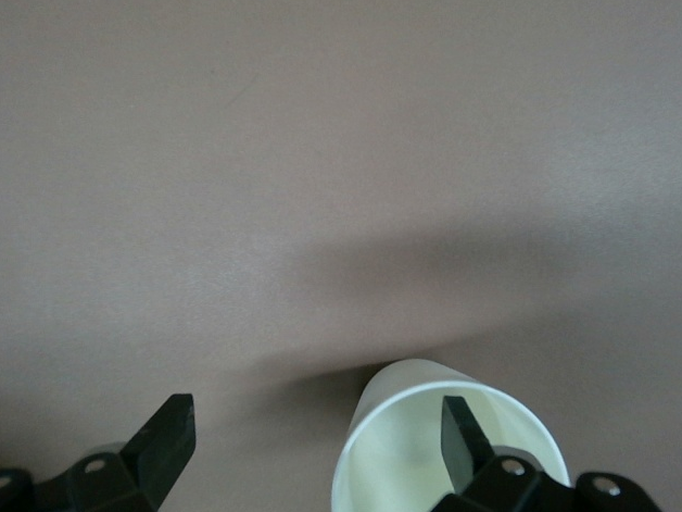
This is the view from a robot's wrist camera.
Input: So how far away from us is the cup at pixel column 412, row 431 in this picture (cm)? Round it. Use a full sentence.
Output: Relative to the camera, the cup at pixel column 412, row 431 sits at a depth of 21 centimetres.
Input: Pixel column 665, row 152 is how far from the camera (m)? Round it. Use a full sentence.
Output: Measured from the camera, pixel column 665, row 152 is 0.22 metres away.
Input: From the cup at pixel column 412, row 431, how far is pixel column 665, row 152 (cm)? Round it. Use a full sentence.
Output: The real-world distance between the cup at pixel column 412, row 431 and pixel column 665, row 152 is approximately 20 centimetres.
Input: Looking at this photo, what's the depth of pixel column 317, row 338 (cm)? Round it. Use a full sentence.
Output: Relative to the camera, pixel column 317, row 338 sits at a depth of 22 centimetres.
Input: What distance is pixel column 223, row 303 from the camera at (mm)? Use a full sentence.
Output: From the viewpoint of this photo, pixel column 223, row 303 is 220 millimetres away.
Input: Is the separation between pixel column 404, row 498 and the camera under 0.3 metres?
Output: Yes.
